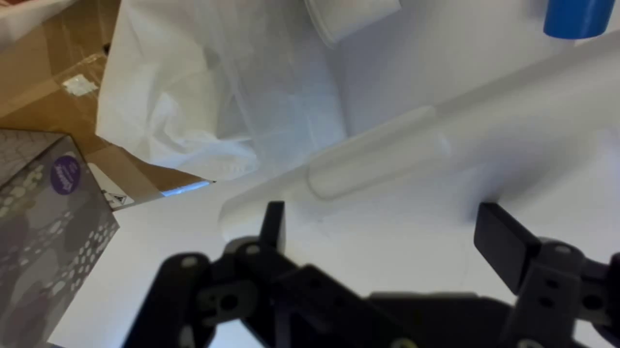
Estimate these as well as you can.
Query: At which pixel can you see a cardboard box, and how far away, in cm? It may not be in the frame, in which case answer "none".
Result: (x=63, y=91), 25.0 centimeters
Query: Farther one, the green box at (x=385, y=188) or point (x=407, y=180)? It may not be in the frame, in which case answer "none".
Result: none
